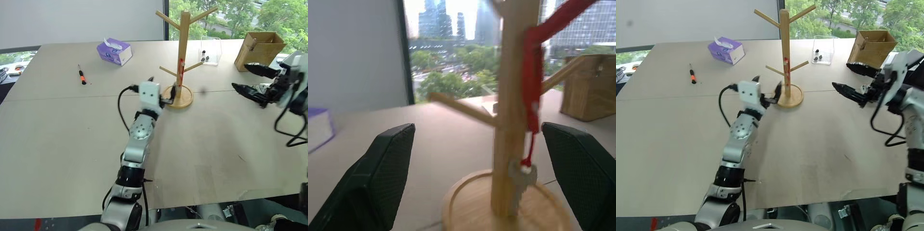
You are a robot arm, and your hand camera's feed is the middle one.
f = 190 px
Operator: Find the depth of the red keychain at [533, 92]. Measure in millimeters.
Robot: 135 millimeters
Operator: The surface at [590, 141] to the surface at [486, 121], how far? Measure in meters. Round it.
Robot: 0.10 meters
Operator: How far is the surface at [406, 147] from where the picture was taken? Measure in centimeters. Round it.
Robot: 9 centimeters
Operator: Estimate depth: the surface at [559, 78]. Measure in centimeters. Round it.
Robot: 16 centimeters
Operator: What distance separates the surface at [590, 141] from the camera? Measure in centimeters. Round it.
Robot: 7 centimeters
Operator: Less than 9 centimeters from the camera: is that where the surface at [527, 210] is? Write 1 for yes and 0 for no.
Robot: 0
